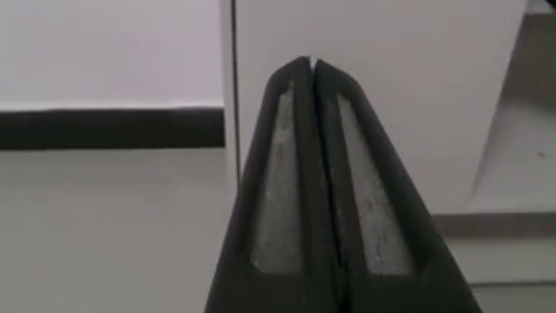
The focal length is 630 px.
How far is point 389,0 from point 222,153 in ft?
1.815

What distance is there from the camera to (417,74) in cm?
63.8

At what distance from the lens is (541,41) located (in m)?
0.992

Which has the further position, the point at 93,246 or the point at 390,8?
the point at 93,246

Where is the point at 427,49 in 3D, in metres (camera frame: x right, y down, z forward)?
(0.145, -0.105, 0.616)

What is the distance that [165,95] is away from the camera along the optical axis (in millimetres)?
1015

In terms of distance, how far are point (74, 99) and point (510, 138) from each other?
2.183 ft

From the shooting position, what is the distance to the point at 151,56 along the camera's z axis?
0.966 meters

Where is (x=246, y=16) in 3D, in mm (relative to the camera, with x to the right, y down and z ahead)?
(-30, -129, 575)

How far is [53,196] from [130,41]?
0.274 m

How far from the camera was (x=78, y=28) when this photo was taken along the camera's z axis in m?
0.924

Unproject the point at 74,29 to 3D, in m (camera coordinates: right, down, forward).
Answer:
(-0.306, -0.190, 0.926)

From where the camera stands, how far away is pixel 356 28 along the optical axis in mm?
594

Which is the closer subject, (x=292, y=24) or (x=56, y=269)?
(x=292, y=24)

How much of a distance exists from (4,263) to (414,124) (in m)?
0.610

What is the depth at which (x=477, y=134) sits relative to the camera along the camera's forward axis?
2.282 feet

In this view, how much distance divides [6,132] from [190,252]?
380 millimetres

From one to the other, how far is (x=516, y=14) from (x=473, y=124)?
13.7cm

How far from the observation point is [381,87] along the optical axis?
2.109ft

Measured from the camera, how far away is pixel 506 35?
0.607 meters
